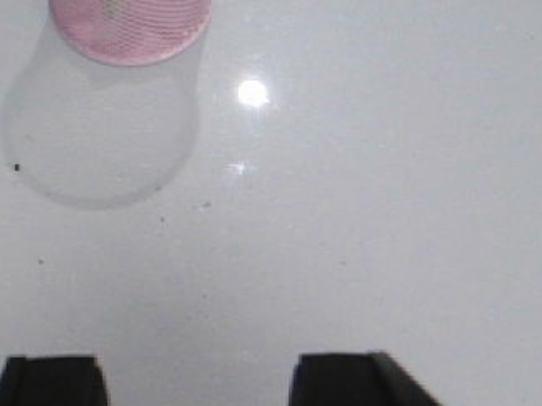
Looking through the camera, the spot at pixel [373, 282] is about 36.3 centimeters away.
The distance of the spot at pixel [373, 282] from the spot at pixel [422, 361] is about 3.8 centimeters.
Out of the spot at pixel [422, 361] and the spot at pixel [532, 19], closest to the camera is the spot at pixel [422, 361].
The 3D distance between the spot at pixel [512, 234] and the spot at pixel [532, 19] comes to 12.0 centimeters.
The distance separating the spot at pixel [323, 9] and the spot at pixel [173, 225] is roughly 14.0 centimeters.
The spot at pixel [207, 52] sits 40.4 centimeters from the camera.
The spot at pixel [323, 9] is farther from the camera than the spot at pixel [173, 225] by 5.7 centimeters.
